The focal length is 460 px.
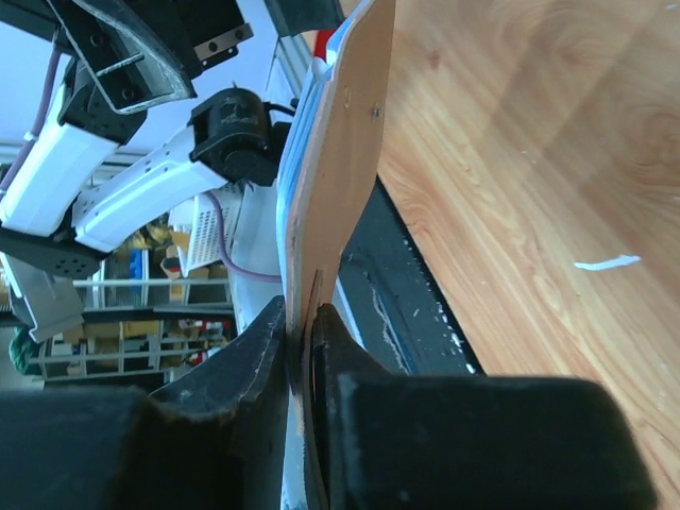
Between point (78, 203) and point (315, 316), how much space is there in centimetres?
48.9

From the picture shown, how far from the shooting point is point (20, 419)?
32 millimetres

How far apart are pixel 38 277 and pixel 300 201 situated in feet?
2.69

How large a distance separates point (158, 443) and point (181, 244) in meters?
1.02

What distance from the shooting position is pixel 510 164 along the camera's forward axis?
286 mm

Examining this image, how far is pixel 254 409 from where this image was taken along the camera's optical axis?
0.07 meters

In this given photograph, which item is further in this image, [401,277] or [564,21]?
[401,277]

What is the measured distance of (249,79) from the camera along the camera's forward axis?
0.75 metres

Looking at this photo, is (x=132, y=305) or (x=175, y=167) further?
(x=132, y=305)

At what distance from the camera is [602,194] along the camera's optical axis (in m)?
0.23

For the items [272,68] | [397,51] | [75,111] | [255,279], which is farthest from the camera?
[255,279]

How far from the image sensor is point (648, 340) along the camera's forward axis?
0.21 metres

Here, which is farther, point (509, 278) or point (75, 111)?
point (75, 111)

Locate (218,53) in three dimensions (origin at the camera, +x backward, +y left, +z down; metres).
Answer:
(-0.288, 0.078, -0.129)

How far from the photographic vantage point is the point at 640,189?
214 millimetres

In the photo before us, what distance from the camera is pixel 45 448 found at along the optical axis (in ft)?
0.10

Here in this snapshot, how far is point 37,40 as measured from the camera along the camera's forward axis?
617mm

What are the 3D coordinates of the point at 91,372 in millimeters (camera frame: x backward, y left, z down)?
(-4416, 2469, 1167)

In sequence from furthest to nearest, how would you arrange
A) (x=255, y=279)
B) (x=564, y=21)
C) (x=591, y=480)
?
(x=255, y=279) > (x=564, y=21) > (x=591, y=480)

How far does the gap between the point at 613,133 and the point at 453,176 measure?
121mm

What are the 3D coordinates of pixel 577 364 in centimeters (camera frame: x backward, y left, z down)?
(-24.3, -12.4, 5.8)

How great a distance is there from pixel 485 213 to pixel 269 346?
23.7 cm

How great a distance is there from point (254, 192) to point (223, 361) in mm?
780
